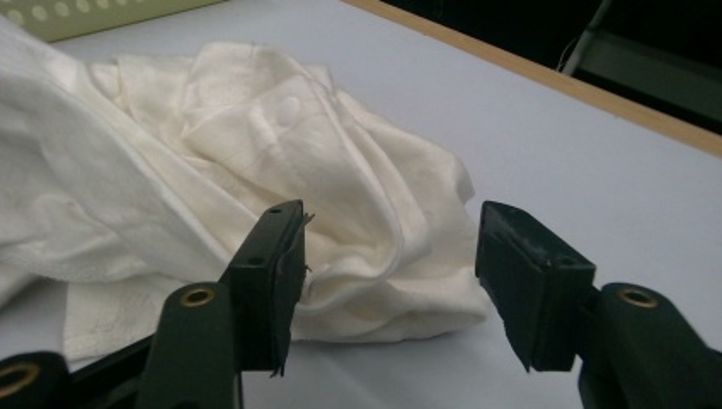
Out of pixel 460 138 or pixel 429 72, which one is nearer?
pixel 460 138

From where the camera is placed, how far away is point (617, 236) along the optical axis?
0.22 metres

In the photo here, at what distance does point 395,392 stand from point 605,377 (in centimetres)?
9.1

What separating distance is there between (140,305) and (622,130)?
14.04 inches

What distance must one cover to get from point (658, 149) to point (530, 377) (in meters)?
0.25

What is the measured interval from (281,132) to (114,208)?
53mm

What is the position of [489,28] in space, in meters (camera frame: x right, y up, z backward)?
(0.592, 0.808, -1.688)

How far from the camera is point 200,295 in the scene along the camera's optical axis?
6.6cm

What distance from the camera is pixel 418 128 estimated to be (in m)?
0.27

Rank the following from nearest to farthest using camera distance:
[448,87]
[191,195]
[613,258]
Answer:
[191,195] < [613,258] < [448,87]

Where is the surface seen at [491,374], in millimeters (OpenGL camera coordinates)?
(53, -68, -148)

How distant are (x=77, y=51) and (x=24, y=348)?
24.7 centimetres

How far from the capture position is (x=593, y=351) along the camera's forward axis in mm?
66

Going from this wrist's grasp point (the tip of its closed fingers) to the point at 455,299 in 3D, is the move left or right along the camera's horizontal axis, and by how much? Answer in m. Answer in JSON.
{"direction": "right", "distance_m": 0.024}

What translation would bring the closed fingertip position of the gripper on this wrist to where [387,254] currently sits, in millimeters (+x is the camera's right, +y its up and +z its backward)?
(-1, -7, 11)

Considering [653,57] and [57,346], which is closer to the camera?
[57,346]

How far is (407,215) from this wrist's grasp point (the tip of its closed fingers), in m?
0.008

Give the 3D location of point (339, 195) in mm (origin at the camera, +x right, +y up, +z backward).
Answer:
(-6, 3, -107)

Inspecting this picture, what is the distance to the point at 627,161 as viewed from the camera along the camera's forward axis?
0.895 feet

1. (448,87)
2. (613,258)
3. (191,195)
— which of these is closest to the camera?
(191,195)

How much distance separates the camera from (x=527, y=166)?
0.827 ft

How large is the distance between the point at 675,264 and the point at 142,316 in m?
0.27

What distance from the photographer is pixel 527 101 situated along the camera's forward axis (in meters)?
0.32

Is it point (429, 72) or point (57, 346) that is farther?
point (429, 72)

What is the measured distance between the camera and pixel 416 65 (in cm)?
33.9

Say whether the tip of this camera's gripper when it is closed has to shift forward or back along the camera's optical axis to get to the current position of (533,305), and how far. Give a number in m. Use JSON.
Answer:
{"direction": "back", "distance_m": 0.039}

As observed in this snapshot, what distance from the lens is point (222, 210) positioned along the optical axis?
105 millimetres
